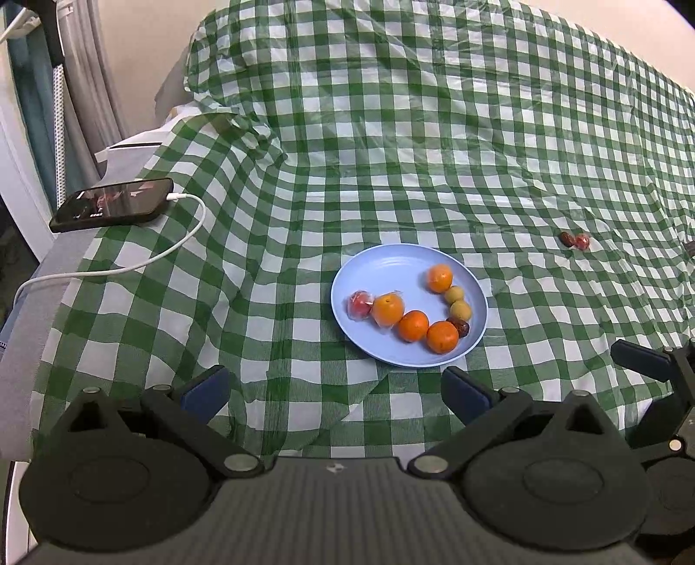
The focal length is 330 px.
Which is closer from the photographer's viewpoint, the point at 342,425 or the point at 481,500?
the point at 481,500

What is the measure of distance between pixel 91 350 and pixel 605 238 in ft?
2.73

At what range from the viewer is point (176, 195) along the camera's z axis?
0.32 meters

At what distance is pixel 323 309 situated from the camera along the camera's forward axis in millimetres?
409

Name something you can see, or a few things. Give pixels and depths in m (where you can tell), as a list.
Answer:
- black phone (113, 204): 0.293 m
- light blue plate (391, 265): 0.455 m
- white cable (130, 265)
- wrapped red fruit (359, 304): 0.386 m

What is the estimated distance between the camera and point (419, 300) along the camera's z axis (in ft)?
1.37

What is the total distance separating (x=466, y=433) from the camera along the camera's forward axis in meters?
0.07

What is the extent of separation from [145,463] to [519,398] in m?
0.10

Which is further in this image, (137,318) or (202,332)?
(202,332)

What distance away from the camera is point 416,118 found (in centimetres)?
59.0

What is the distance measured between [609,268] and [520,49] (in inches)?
20.34

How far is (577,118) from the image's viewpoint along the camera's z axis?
21.73 inches

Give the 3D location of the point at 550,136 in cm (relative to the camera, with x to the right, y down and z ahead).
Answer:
(49.8, -36.1, 57.6)

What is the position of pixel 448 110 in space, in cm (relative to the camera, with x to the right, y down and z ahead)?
(23.2, -37.8, 57.7)

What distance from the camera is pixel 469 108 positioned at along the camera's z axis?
0.57m

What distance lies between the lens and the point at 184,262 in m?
0.32

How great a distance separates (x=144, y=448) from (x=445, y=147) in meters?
0.70
